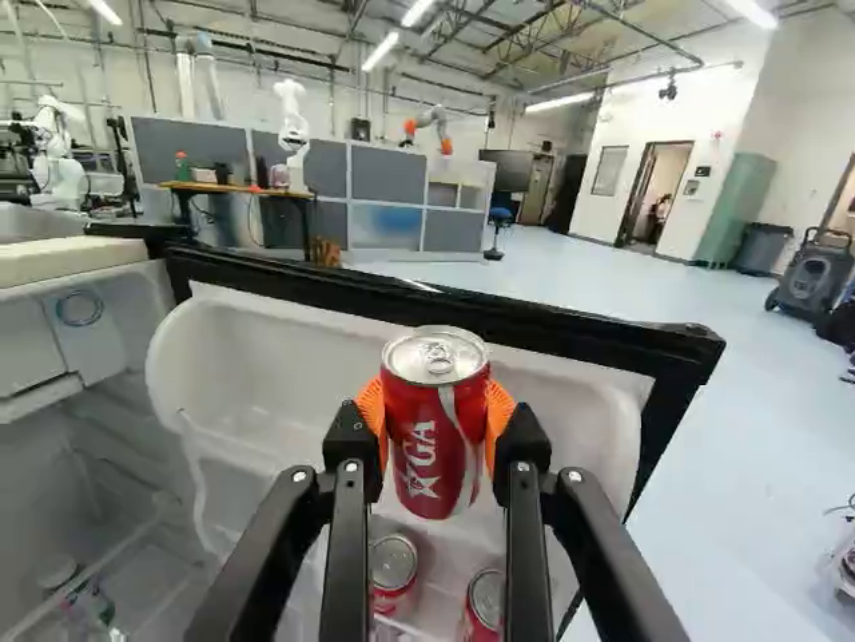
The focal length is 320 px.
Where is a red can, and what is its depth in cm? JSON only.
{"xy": [444, 451], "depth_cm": 16.1}
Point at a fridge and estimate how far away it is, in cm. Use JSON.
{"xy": [177, 368], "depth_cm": 27.6}
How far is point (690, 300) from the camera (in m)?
3.894
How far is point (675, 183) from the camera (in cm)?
654.5
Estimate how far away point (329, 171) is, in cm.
313.4
